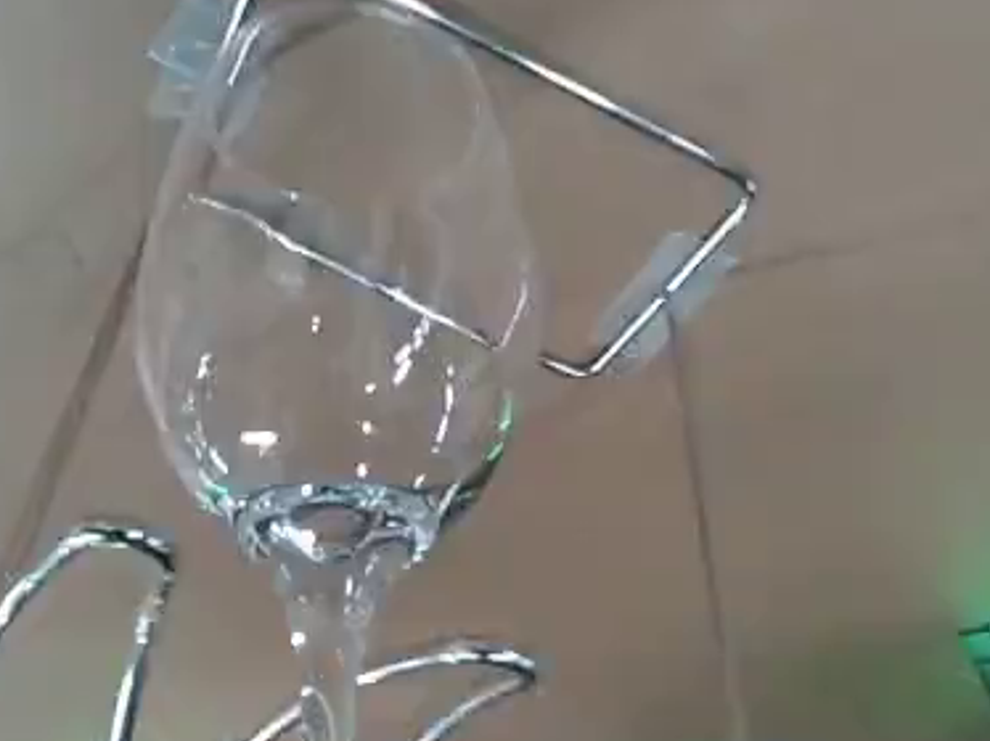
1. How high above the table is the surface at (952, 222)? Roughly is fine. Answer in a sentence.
Its height is 0cm.
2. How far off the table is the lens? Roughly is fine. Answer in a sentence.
It's 34cm up.
